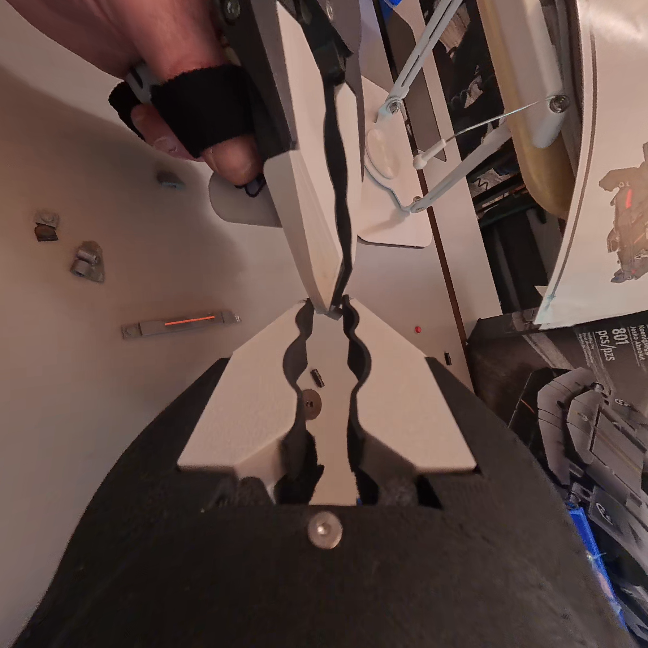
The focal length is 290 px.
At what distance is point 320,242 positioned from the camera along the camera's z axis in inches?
4.58

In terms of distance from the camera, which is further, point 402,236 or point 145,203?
point 402,236

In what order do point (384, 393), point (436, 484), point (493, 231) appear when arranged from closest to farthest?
point (436, 484)
point (384, 393)
point (493, 231)

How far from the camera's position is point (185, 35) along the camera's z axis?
101 mm

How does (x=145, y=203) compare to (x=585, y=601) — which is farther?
(x=145, y=203)

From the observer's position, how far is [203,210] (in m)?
0.214

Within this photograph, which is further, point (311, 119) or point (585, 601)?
point (311, 119)

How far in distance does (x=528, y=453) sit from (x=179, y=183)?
0.238 meters

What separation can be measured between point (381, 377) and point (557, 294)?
21.8cm

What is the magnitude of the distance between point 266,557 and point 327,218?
0.104 metres

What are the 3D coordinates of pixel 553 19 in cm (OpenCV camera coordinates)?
(15.2, -20.2, 19.3)

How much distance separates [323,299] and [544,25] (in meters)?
0.243

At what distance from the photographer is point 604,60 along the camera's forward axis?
170 millimetres

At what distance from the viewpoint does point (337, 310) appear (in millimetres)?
141

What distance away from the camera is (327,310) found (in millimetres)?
134

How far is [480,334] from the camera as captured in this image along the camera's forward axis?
0.416 metres

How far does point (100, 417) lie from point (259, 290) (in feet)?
0.412

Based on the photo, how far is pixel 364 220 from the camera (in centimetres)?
32.4

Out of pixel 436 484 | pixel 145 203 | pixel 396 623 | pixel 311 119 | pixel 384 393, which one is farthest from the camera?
pixel 145 203

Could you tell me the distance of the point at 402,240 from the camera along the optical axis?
36.1 centimetres

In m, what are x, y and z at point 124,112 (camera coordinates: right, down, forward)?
(-0.105, -0.111, 0.156)

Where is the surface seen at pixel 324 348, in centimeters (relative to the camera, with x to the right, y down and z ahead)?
(0.1, 2.1, 25.7)

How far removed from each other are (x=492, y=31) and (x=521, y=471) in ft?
1.021
